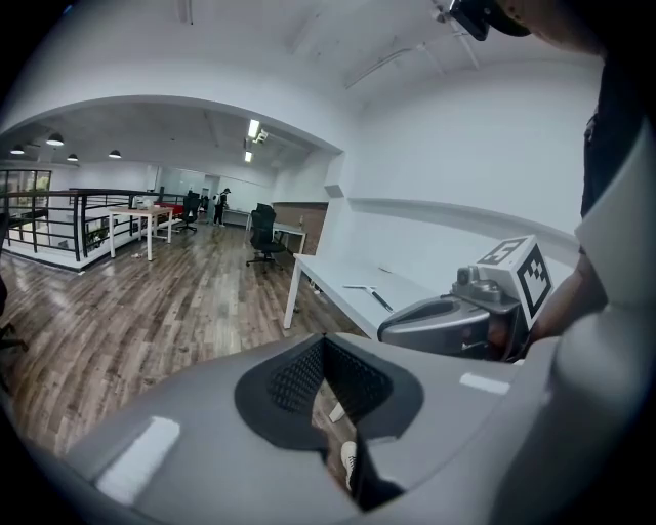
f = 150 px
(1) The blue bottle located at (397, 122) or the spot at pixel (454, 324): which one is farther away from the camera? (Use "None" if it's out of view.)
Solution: None
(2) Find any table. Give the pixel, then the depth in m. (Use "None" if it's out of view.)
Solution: (334, 275), 1.00 m
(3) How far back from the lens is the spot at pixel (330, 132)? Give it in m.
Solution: about 1.78 m
